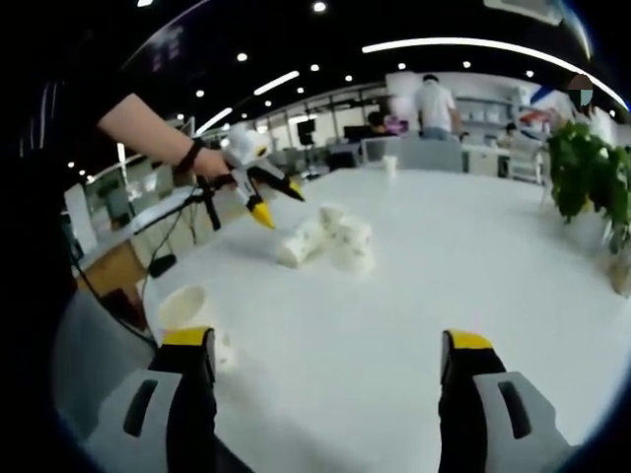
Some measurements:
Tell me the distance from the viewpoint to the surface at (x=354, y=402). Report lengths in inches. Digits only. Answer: 6.1
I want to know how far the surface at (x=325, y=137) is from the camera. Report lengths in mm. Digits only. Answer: 5035
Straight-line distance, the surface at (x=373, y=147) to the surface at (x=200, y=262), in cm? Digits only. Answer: 207.8
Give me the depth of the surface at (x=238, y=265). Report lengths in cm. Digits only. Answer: 42.6
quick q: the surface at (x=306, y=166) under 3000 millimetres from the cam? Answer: No
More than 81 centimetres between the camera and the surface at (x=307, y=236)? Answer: No
